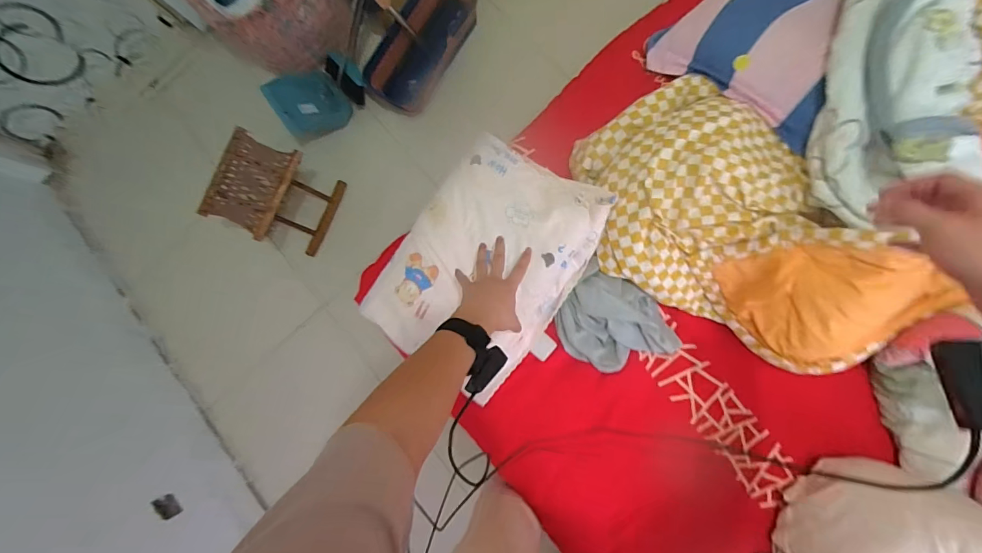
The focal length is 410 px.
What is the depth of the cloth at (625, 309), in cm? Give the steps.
Edges: (579, 279), (678, 350)
Real size ≈ 25.5 cm
Size in the image = √((678 - 579)² + (350 - 279)²) = 122 px
Depth = focal length × real size / size in the image = 410 × 25.5 / 122 = 85.7 cm
